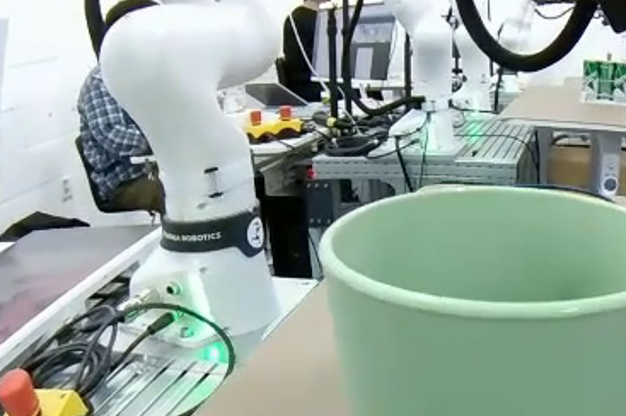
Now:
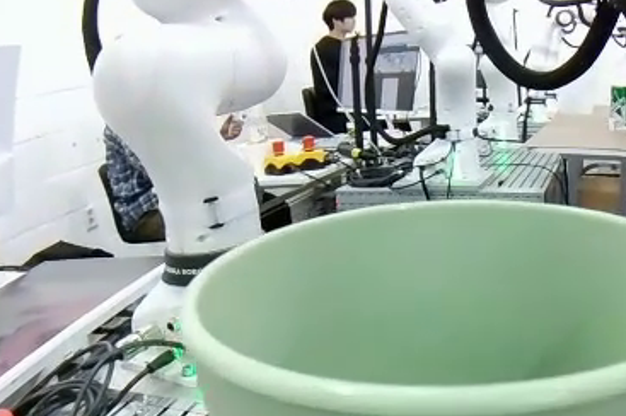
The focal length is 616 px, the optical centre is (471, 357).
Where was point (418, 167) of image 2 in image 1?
[394, 137]
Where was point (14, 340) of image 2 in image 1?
[12, 307]
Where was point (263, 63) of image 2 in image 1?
[259, 41]
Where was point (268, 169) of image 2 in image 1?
[246, 139]
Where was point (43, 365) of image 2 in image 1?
[44, 330]
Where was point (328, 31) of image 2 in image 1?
[302, 1]
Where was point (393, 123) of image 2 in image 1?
[366, 92]
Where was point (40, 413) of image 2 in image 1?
[43, 375]
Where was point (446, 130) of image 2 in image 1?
[421, 101]
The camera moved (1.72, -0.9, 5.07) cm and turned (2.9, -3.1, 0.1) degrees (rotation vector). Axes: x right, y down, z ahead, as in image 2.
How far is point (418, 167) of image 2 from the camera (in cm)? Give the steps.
In image 1: (394, 137)
Lens distortion: too large to triangulate
Depth ~ 171.4 cm
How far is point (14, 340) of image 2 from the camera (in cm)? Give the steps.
In image 1: (12, 307)
Lens distortion: too large to triangulate
Depth ~ 66.0 cm
